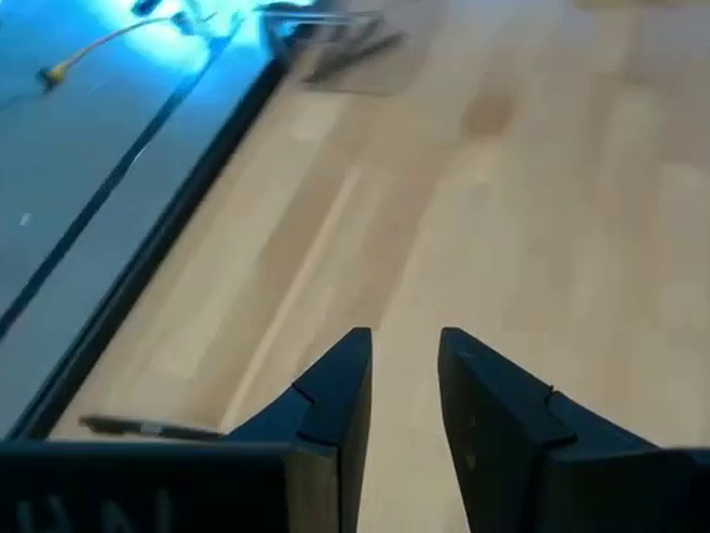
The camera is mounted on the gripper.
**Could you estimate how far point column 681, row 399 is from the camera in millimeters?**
326 millimetres.

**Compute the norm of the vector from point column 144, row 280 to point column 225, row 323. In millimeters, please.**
107 millimetres.

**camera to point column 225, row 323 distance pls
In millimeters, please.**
440 millimetres.

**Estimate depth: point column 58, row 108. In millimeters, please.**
2386 millimetres.

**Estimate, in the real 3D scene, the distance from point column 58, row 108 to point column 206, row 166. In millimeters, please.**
2358 millimetres.

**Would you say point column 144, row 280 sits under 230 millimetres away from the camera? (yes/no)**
No.

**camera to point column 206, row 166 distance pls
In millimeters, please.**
538 millimetres.

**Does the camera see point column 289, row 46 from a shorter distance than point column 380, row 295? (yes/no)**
No.

